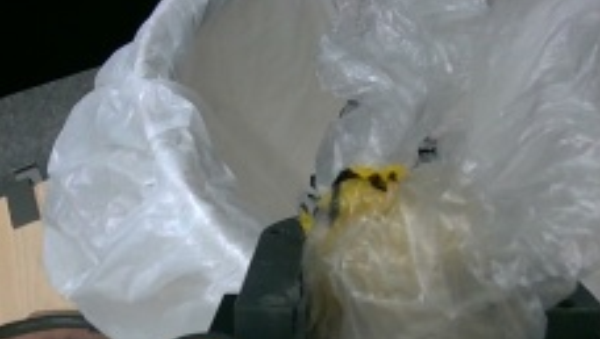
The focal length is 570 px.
- Which is farther from the spot the photo was taken from, the white-lined bin at [111, 172] or point [496, 114]?
- the white-lined bin at [111, 172]
- Estimate, in the real 3D scene, the distance from point [496, 114] to point [201, 72].
- 15.0 centimetres
- Estimate how far from the lens point [375, 195] is.
- 8.4 centimetres
- Of the two, point [190, 93] and point [385, 216], which one is farther back?
- point [190, 93]
- What is the distance between the camera and point [190, 219]?
- 15.2 centimetres
- Tell me the distance from the viewpoint to point [201, 72].
- 22.2 centimetres
